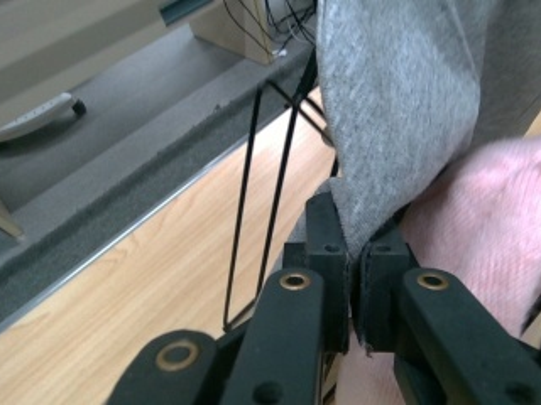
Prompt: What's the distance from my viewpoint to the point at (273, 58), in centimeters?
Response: 161.7 cm

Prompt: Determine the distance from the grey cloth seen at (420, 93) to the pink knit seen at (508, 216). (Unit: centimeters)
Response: 4.3 cm

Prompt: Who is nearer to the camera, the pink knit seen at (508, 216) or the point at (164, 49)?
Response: the pink knit seen at (508, 216)

